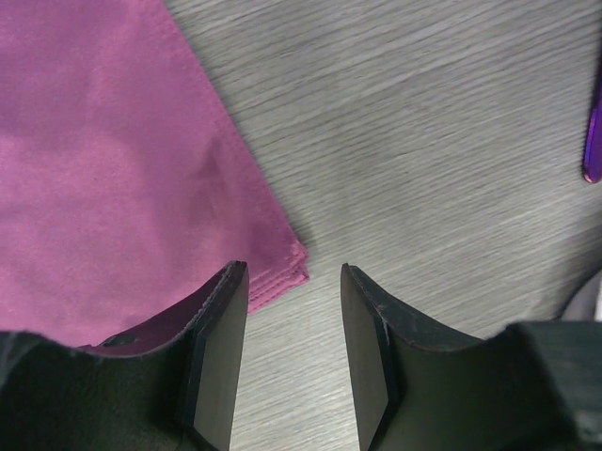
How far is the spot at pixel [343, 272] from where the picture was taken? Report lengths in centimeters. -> approximately 13.8cm
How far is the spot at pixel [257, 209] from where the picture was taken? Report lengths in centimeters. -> approximately 16.9cm
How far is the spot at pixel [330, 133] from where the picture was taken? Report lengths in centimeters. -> approximately 16.4cm
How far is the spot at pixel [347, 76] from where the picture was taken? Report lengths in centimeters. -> approximately 15.8cm
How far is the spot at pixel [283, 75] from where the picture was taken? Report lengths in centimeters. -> approximately 15.4cm
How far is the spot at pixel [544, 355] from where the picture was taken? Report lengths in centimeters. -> approximately 3.3cm
